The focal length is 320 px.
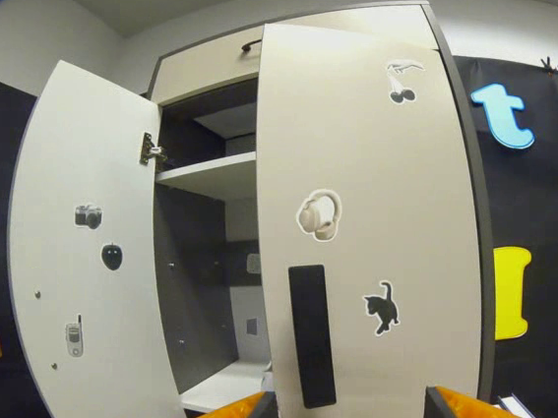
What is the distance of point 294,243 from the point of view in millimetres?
304

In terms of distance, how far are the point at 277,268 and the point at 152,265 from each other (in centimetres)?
28.0

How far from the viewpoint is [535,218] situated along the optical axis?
745mm

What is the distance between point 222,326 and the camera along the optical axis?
0.667 meters

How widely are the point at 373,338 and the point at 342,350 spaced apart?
36 mm

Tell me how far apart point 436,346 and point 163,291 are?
1.422 feet

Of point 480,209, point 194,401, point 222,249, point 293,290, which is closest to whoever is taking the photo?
point 293,290

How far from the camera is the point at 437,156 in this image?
343mm

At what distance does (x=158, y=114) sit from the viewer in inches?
20.73

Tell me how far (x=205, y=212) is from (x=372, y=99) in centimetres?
45.5

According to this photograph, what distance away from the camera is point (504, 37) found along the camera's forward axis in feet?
2.972

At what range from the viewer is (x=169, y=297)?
51.6 cm

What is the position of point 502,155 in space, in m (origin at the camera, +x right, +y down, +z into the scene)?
(0.688, -0.222, 0.811)

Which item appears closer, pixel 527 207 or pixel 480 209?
pixel 480 209

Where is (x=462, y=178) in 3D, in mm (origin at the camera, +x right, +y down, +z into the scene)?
(220, -50, 340)

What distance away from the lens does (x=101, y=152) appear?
399 millimetres

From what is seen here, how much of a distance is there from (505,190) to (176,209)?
90.6 centimetres

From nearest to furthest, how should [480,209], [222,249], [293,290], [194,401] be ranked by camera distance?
[293,290] → [480,209] → [194,401] → [222,249]

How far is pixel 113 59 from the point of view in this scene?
1.366 metres

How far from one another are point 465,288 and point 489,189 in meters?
0.671

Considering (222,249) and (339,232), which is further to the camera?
(222,249)

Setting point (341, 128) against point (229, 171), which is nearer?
point (341, 128)

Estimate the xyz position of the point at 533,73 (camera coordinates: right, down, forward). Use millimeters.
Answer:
(930, -670, 833)
